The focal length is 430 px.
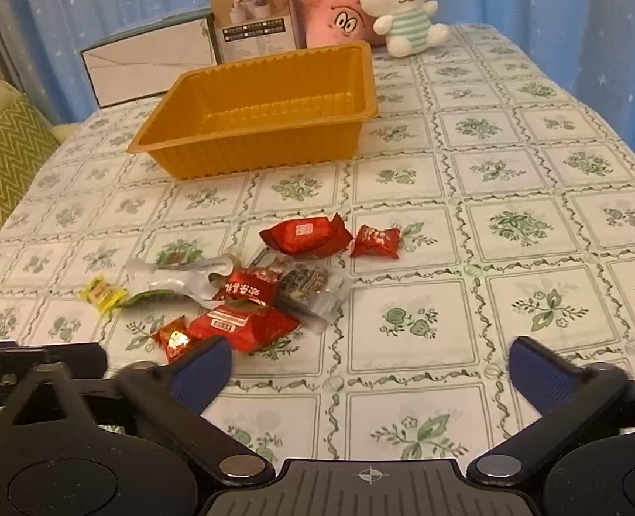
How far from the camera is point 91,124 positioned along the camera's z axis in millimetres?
707

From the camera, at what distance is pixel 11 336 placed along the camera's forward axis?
0.36m

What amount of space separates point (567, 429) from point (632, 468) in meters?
0.01

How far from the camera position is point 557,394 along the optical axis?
3.57 inches

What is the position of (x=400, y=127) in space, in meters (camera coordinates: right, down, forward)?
(0.095, -0.154, 0.492)

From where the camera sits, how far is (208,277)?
33.6cm

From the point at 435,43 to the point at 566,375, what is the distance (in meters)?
0.68

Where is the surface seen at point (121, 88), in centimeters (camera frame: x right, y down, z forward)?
(-38.1, -31.3, 72.9)

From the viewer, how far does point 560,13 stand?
72.9 cm

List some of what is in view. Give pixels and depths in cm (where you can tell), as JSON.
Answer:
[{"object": "clear-wrapped dark snack", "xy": [307, 287]}, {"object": "larger red pack", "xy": [307, 236], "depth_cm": 33.2}, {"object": "small red candy", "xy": [376, 241], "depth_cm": 33.7}]

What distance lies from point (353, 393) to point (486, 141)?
0.32 metres

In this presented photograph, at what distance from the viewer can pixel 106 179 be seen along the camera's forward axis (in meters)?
0.54

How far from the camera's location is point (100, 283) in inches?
14.59

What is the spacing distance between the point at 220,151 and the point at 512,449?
0.44 metres

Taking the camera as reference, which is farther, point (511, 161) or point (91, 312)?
point (511, 161)

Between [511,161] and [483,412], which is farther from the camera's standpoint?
[511,161]

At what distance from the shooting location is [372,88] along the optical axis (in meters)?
0.44

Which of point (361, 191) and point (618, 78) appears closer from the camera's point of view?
point (361, 191)
